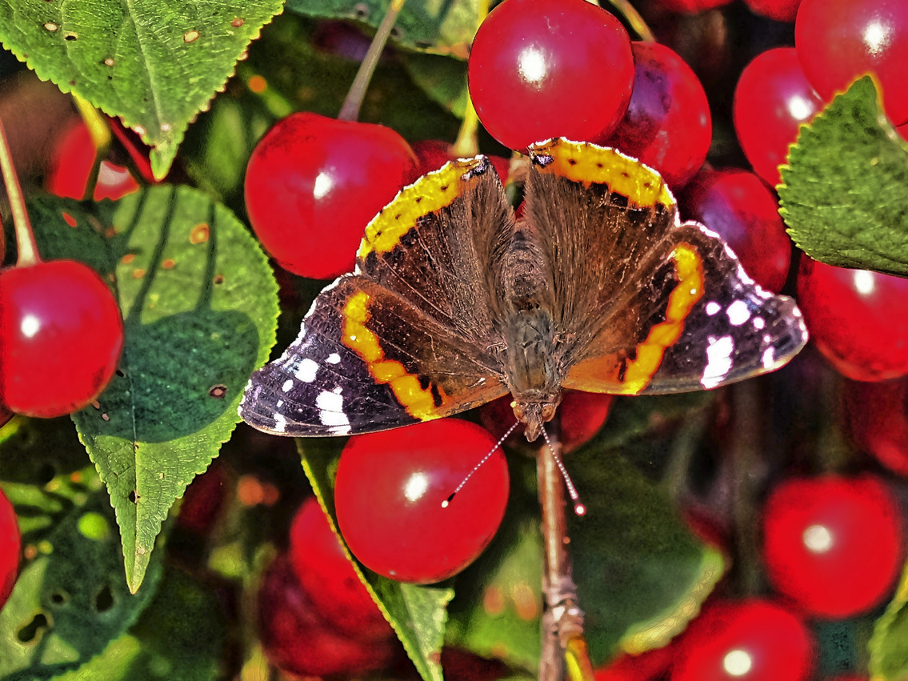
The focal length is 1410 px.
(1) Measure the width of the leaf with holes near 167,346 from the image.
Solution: 2.5 centimeters
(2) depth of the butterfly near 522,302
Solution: 15.6 centimeters
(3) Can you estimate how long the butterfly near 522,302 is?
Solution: 5.6 centimeters
